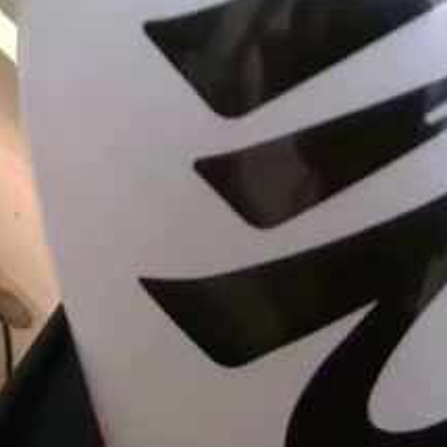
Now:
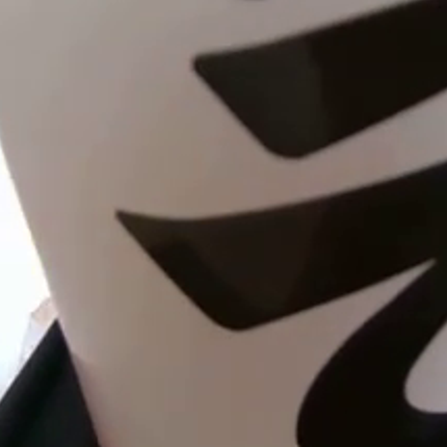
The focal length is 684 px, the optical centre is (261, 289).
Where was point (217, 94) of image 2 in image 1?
moved
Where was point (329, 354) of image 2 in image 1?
moved
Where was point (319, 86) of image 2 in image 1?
moved
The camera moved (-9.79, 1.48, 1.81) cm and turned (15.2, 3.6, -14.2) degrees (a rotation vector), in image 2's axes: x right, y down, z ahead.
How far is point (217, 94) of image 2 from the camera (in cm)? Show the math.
In image 1: it moved, so can't triangulate
Estimated depth ≈ 4.6 cm
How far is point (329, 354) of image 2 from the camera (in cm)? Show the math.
In image 1: it moved, so can't triangulate
Estimated depth ≈ 5.7 cm
